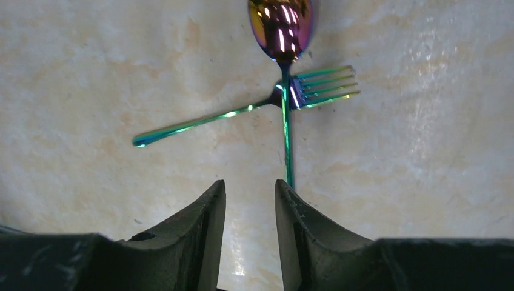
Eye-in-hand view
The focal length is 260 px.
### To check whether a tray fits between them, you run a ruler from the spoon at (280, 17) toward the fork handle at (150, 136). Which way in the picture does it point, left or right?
left

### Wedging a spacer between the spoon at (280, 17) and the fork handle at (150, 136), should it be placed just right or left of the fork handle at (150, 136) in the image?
right

